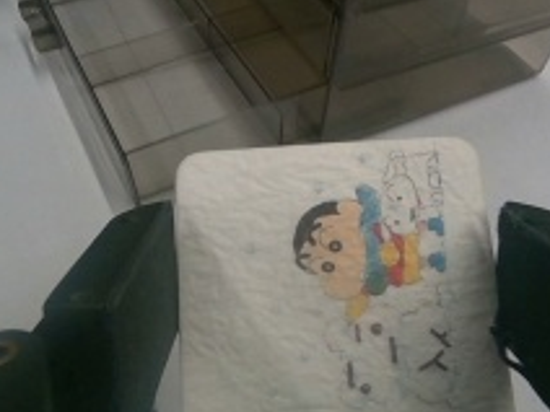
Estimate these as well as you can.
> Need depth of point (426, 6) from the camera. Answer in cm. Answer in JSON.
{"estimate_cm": 20.2}
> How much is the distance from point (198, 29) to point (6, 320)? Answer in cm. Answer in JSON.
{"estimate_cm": 17.1}
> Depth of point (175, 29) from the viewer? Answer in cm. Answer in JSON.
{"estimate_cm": 29.0}
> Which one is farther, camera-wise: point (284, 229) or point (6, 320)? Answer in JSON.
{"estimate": "point (6, 320)"}
